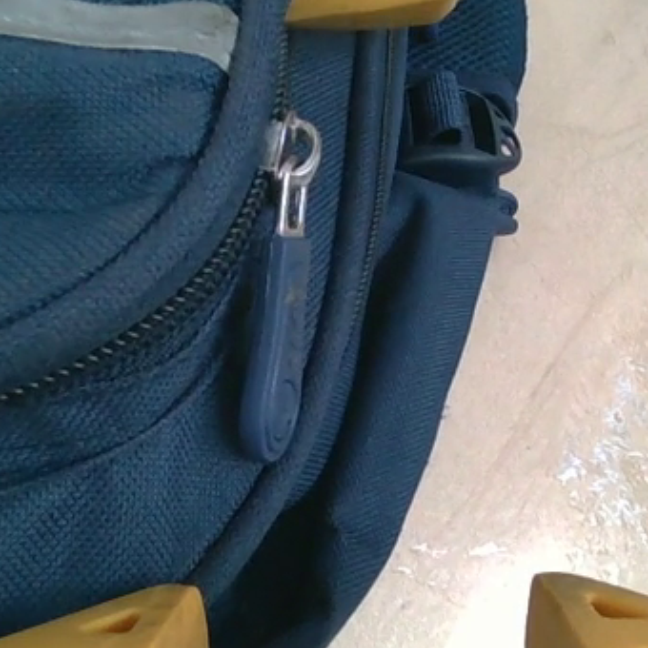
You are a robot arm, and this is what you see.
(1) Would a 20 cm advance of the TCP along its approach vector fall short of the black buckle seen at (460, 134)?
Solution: nope
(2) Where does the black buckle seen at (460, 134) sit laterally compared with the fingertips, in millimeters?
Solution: right 26
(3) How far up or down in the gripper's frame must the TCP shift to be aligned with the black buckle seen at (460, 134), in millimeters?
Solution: up 36
